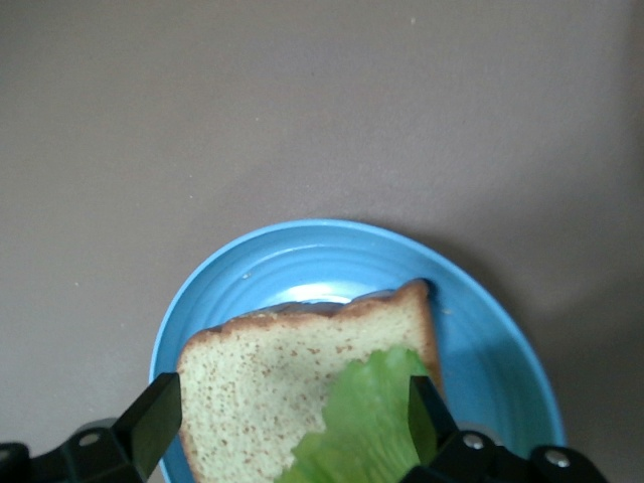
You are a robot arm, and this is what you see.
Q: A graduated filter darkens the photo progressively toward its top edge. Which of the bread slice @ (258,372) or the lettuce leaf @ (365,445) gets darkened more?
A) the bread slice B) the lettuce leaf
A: A
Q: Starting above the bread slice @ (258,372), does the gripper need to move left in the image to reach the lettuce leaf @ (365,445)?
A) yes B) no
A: B
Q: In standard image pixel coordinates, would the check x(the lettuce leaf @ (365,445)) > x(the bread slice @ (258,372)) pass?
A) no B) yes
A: B
